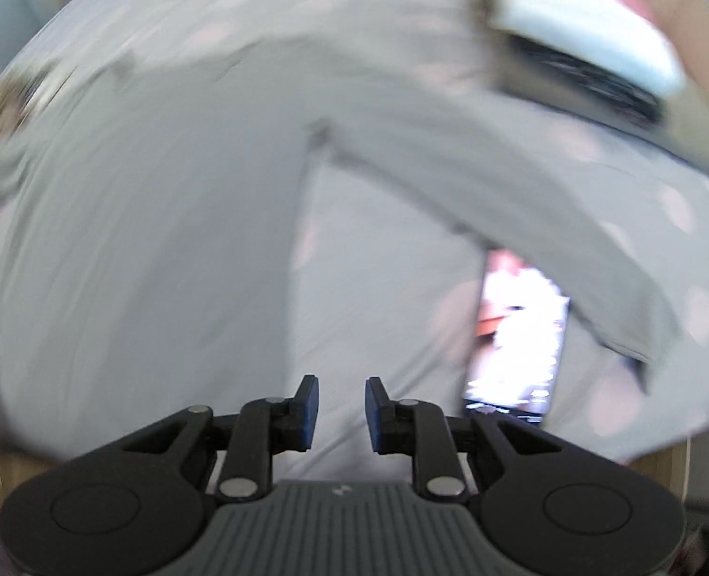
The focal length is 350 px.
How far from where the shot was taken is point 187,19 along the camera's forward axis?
43.8 centimetres

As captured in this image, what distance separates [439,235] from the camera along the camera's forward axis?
291 millimetres

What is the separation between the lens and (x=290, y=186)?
29.9 centimetres

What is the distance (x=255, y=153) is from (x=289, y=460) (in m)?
0.270

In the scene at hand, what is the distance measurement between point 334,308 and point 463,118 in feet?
0.825

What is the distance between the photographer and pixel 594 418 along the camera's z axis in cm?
24.3

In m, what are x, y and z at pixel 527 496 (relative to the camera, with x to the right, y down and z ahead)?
(0.032, 0.037, 0.050)

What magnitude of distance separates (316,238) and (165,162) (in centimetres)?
18.9

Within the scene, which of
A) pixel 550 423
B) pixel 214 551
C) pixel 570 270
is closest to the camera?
pixel 214 551

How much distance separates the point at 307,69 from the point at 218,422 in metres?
0.409

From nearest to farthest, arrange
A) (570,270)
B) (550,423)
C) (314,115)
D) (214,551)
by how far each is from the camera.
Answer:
(214,551) < (550,423) < (570,270) < (314,115)

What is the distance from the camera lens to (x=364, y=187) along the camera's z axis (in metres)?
0.306

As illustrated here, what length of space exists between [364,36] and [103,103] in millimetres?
380

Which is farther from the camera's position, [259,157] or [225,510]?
[259,157]

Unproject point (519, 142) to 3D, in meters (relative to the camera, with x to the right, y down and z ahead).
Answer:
(0.179, -0.159, 0.333)

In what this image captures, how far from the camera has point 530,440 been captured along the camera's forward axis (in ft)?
0.242

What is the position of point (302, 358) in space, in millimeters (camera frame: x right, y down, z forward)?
(-38, 52, 257)

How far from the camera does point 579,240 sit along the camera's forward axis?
0.295 metres

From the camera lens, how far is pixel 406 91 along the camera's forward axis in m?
0.353

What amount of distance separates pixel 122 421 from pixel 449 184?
1.174 ft

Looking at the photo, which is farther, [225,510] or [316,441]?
[316,441]

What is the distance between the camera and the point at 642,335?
266 millimetres

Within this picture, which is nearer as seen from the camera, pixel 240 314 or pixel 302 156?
pixel 240 314
